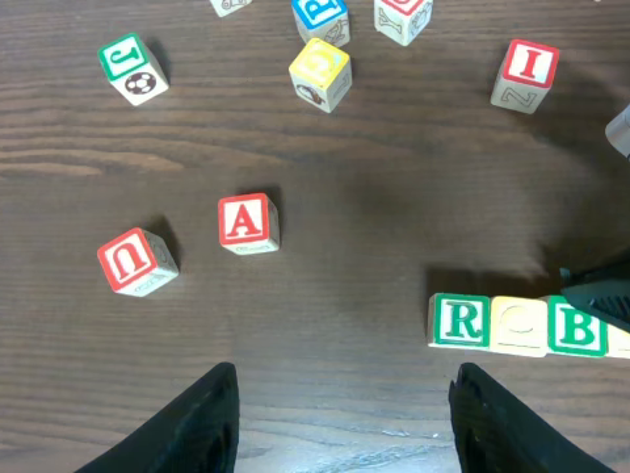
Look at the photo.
Looking at the spot at (500, 377) and the desk at pixel (25, 381), the camera sits closer to the spot at (500, 377).
The camera sees the spot at (91, 75) at a depth of 336 millimeters.
The distance from the camera to the spot at (420, 293) is 263 millimeters.
The depth of the spot at (190, 201) is 300 millimeters.
The distance between the camera and the spot at (198, 340) comes out to 276 millimeters.
As far as I can tell, the spot at (536, 174) is 270 millimeters from the camera.
As the crow flies, the desk at pixel (25, 381) to the spot at (500, 377) is 301 millimeters.
